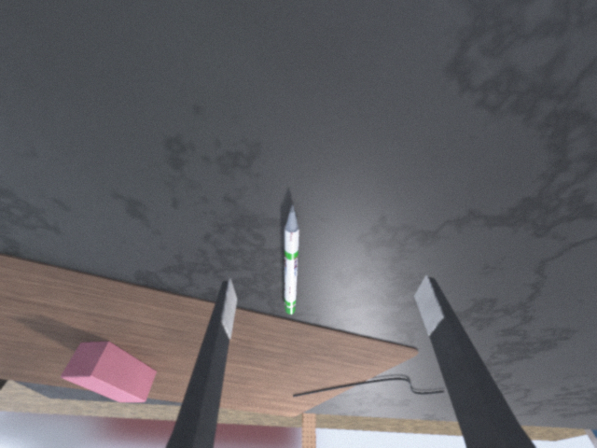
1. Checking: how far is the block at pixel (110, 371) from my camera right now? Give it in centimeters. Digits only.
30.6
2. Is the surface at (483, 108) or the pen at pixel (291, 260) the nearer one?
surface at (483, 108)
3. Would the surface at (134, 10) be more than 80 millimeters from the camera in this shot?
Yes.
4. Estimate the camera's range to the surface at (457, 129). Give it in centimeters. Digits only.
12.7
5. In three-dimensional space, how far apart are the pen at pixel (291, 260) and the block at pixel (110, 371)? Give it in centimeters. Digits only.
27.9
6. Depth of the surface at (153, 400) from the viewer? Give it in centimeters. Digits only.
50.5
